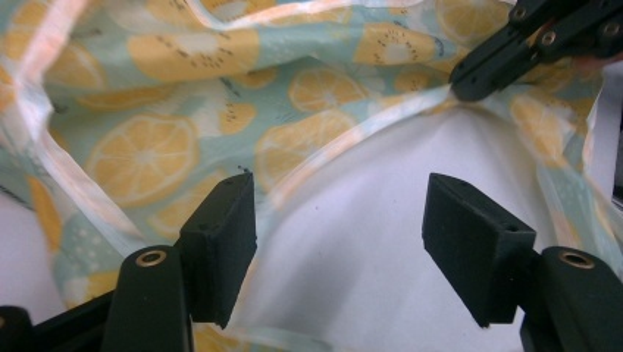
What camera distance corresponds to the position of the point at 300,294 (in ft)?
0.421

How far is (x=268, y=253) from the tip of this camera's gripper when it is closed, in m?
0.043

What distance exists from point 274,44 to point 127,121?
0.079m

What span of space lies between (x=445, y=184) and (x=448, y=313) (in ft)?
0.245

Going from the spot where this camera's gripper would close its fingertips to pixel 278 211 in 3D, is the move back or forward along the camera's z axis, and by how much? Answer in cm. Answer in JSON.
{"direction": "forward", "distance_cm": 3.2}

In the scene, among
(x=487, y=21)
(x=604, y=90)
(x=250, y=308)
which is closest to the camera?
(x=250, y=308)

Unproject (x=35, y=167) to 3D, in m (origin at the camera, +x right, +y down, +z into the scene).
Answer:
(-0.081, -0.002, 0.093)

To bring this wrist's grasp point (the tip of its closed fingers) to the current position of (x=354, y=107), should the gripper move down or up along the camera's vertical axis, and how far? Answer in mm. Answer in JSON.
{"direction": "up", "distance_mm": 46}

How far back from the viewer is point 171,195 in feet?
0.418

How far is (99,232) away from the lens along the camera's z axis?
9.1 cm

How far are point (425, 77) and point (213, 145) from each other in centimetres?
13.7

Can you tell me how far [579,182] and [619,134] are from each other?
0.098 m

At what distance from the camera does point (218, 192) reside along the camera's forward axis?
8.8 cm

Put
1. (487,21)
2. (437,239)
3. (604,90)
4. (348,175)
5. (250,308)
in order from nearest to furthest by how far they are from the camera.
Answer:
(437,239)
(250,308)
(348,175)
(487,21)
(604,90)

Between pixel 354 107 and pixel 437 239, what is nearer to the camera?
pixel 437 239

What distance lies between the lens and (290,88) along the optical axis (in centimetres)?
17.9

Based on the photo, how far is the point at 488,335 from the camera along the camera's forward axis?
0.133 metres

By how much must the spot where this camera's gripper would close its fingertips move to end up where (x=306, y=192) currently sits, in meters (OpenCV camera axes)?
(-0.012, 0.000, 0.039)

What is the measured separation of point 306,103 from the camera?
177 mm

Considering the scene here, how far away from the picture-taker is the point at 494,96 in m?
0.194

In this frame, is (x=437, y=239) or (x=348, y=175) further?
(x=348, y=175)

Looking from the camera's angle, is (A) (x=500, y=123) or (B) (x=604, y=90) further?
(B) (x=604, y=90)

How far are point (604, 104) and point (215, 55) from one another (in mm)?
273

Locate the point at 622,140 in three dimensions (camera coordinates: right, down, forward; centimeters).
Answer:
(21.1, -2.5, 21.5)

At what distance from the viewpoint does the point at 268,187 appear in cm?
14.9

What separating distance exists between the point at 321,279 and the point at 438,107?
129mm

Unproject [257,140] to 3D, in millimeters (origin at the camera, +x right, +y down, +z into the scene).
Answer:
(-27, -18, 159)
